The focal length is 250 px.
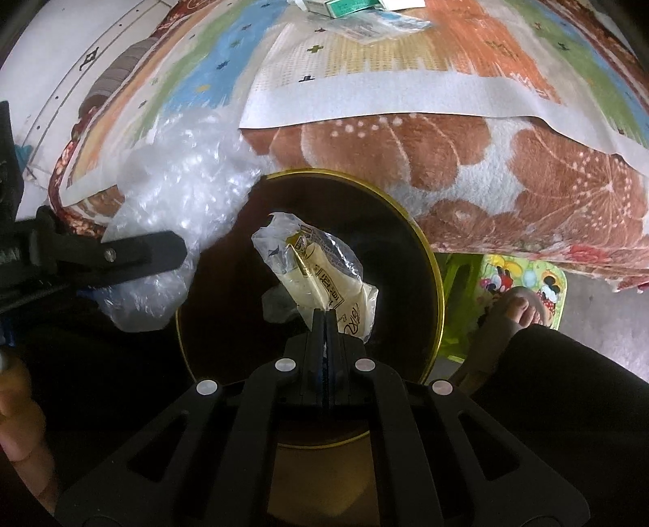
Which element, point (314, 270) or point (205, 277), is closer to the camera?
point (314, 270)

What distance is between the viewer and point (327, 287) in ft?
0.420

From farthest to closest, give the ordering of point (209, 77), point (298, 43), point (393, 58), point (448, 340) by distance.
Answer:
1. point (448, 340)
2. point (209, 77)
3. point (298, 43)
4. point (393, 58)

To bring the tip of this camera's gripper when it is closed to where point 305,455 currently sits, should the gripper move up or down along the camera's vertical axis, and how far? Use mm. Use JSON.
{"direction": "down", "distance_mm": 172}

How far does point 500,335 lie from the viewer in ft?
0.935

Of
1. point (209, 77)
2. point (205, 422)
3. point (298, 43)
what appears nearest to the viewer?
point (205, 422)

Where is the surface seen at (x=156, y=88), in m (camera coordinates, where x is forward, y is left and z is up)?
(0.287, 0.288, 0.294)

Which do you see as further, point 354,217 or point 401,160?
point 354,217

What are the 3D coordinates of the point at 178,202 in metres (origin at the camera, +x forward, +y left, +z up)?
(0.105, 0.070, 0.026)

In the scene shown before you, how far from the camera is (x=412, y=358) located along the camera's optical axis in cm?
16.2

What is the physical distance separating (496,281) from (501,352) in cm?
14.7

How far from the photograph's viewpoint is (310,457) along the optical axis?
0.651ft

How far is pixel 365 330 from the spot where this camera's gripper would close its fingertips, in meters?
0.024

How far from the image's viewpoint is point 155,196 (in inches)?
3.79

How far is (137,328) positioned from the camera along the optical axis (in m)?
0.089

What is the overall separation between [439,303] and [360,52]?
0.215 m

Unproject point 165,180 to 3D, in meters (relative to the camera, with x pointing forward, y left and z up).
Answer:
(0.100, 0.076, 0.037)

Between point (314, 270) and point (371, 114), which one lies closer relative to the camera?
point (314, 270)

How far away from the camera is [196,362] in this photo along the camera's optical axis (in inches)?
8.24

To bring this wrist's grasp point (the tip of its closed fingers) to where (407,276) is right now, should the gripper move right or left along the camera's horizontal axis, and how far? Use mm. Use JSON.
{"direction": "right", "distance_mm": 61}

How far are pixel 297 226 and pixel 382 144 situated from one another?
0.092 metres

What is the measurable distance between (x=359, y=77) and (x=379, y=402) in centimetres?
20.2

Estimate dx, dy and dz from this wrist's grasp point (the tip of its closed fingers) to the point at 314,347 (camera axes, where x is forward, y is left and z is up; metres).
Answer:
(-0.040, 0.004, 0.003)

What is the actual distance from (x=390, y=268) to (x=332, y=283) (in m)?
0.071

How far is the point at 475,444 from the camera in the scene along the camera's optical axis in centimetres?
4.3

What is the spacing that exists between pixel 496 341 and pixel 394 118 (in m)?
0.331

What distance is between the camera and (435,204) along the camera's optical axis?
200 mm
